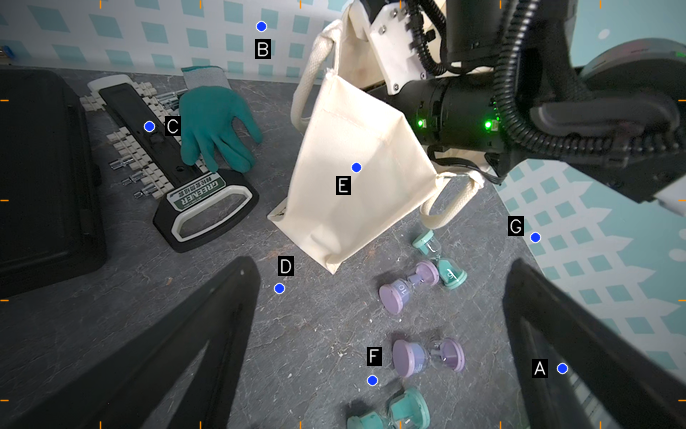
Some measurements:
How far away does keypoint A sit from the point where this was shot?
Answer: Roughly 7.3 centimeters.
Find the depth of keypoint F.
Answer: 33.4 centimeters.
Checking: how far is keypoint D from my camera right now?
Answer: 33.2 centimeters from the camera.
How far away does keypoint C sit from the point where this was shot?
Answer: Looks like 33.8 centimeters.
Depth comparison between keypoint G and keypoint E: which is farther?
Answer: I'd go with keypoint G.
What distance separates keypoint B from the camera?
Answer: Around 42.1 centimeters.
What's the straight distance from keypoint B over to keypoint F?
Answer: Straight line: 56.1 centimeters.
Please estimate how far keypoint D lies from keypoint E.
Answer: About 20.8 centimeters.
